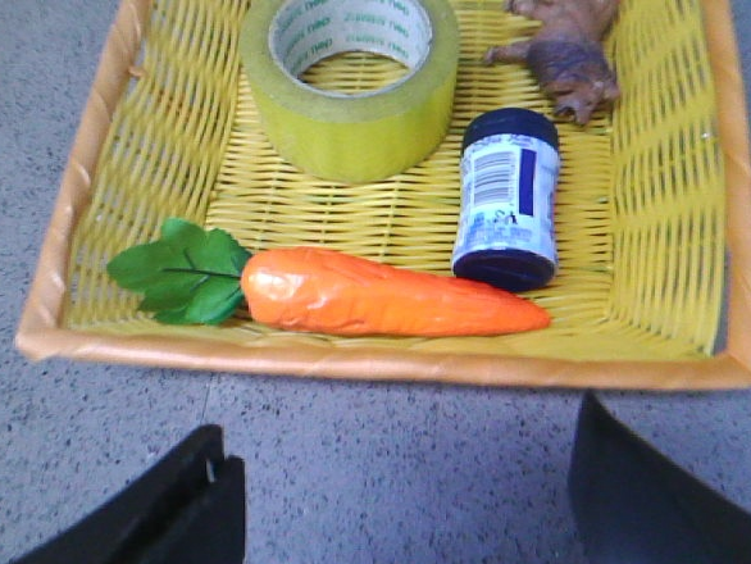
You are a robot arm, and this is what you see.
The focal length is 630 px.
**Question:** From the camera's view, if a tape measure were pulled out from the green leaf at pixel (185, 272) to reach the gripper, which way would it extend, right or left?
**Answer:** right

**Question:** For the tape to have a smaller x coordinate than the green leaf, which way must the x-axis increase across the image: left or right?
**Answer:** left

